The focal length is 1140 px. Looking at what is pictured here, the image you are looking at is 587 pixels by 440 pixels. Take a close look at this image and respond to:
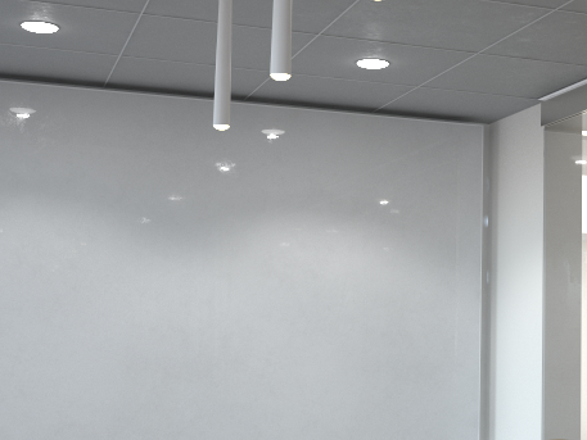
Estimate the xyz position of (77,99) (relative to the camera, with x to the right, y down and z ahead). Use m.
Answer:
(-1.46, -0.82, 8.01)

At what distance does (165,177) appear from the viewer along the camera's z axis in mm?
8102

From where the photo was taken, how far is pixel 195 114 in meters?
8.20

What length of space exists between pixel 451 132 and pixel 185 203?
2120mm

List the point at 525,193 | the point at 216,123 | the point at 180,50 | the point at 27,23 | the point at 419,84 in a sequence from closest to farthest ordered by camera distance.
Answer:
the point at 216,123 → the point at 27,23 → the point at 180,50 → the point at 419,84 → the point at 525,193

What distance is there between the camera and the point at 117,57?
7.35m

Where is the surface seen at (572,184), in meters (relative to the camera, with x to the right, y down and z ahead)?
(1.88, -0.24, 7.57)

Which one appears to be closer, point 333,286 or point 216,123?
point 216,123

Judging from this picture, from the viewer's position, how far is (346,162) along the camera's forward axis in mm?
8464

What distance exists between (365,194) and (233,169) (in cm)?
100

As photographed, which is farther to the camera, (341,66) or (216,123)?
(341,66)

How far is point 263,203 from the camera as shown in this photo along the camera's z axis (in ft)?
27.1

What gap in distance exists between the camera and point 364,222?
27.7 feet

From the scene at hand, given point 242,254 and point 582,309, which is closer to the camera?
point 582,309

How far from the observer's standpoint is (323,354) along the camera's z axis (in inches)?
326

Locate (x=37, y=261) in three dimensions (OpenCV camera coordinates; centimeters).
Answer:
(-169, 28, 784)

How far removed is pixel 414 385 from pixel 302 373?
87 centimetres

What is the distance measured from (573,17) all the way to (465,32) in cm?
66

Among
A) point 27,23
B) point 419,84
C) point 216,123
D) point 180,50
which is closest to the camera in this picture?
point 216,123

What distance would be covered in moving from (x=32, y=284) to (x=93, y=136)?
3.55ft

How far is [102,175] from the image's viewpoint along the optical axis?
26.2 ft

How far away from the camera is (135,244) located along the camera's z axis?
8.01 metres

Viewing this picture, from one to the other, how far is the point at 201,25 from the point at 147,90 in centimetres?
186
